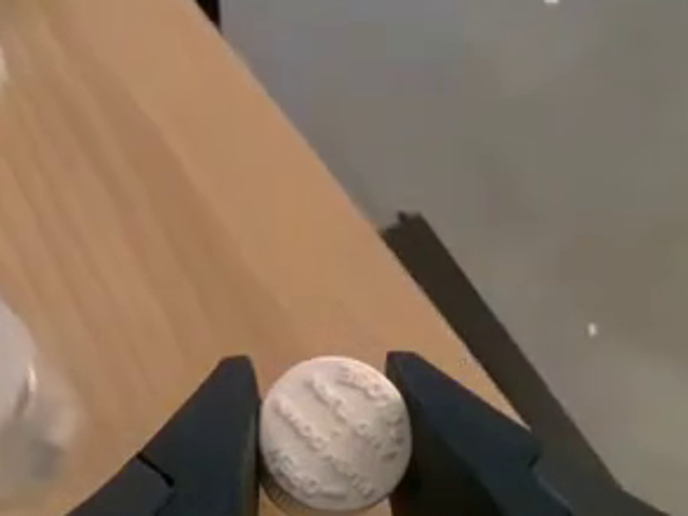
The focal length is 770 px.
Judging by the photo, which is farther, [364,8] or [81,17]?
[364,8]

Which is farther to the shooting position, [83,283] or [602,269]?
[602,269]

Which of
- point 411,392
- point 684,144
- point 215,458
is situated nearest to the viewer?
point 215,458

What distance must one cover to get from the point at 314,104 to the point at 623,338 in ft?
2.184

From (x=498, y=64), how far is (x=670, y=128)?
0.335 metres

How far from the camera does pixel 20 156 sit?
191mm

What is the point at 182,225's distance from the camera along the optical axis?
190 mm

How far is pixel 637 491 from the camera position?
1.203 metres

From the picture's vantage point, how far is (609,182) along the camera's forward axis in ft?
4.688

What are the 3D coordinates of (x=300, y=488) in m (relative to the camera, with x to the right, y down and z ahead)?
(-0.005, 0.025, 0.084)

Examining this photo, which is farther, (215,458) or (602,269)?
(602,269)

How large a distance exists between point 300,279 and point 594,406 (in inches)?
45.50

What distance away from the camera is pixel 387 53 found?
4.896ft

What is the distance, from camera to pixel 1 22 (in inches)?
8.16

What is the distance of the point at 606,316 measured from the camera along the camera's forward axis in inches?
51.84

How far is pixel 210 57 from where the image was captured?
0.695 ft

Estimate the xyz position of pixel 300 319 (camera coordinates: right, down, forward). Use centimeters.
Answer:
(-1.1, 1.5, 18.5)

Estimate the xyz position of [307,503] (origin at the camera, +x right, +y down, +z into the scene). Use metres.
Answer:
(-0.004, 0.027, 0.084)

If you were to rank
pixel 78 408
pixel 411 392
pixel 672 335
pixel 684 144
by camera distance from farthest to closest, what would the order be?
1. pixel 684 144
2. pixel 672 335
3. pixel 78 408
4. pixel 411 392

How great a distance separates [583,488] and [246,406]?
36mm

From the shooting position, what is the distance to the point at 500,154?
1427 millimetres

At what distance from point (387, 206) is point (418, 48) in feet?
1.171

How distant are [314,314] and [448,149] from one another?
126.5 centimetres
